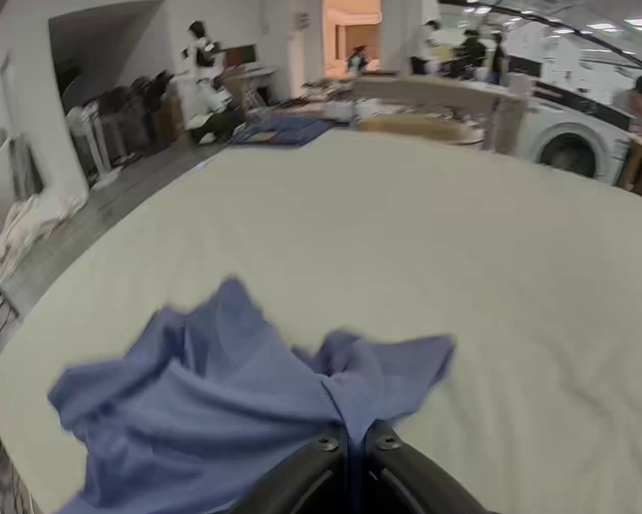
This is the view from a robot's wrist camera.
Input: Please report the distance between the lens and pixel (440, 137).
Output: 139 cm
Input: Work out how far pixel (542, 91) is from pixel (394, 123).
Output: 91 cm
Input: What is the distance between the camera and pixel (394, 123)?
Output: 167 cm
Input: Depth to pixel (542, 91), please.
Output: 91 cm
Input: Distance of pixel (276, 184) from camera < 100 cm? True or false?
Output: true
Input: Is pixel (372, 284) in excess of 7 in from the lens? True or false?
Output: true
